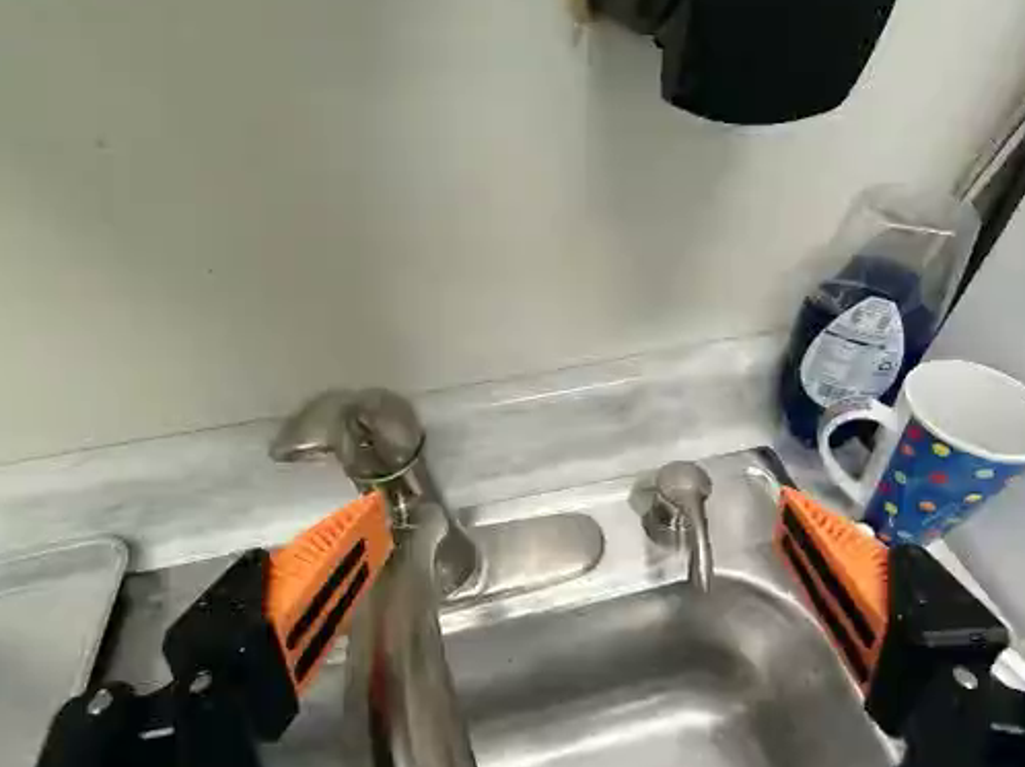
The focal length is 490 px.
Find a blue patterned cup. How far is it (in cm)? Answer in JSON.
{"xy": [966, 428], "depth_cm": 31.2}
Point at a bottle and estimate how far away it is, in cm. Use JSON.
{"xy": [894, 260], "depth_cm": 31.1}
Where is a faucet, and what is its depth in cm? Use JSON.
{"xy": [669, 502], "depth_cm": 37.0}
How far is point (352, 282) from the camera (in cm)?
31.6
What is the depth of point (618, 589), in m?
0.381
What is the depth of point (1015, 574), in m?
0.350
